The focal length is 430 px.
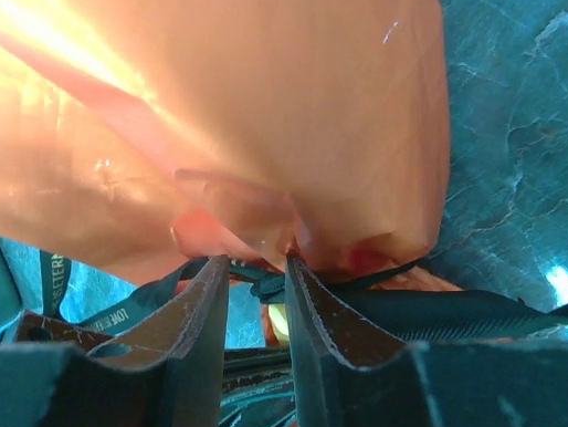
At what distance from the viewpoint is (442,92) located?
120 mm

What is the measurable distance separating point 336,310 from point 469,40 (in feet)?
0.289

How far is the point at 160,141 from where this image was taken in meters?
0.103

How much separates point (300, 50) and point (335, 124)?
0.063 feet

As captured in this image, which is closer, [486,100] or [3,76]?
[486,100]

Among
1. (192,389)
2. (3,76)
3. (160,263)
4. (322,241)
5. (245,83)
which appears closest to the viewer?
(192,389)

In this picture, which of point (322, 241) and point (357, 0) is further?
point (322, 241)

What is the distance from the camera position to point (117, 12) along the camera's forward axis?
0.290 feet

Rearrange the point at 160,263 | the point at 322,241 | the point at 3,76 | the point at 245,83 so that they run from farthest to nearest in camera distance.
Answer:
1. the point at 160,263
2. the point at 3,76
3. the point at 322,241
4. the point at 245,83

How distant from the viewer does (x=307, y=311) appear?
9.5 cm

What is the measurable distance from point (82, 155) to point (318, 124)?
0.380 ft

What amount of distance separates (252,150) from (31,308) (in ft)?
1.865

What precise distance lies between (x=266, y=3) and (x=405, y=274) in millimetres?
94

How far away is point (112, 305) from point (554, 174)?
1.132ft

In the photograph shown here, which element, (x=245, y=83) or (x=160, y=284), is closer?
(x=245, y=83)

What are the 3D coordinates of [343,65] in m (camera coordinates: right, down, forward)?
(0.014, -0.035, 0.102)

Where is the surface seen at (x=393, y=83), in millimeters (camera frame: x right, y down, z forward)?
(27, -33, 109)

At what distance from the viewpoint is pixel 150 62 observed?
9.2cm

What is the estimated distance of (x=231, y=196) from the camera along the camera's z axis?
4.48 inches

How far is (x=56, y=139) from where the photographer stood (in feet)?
0.560

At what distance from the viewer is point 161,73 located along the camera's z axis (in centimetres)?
9.3

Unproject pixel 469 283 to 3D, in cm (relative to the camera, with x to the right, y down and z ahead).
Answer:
(6.4, 2.4, 15.3)

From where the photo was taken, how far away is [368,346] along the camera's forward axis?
7.4 centimetres
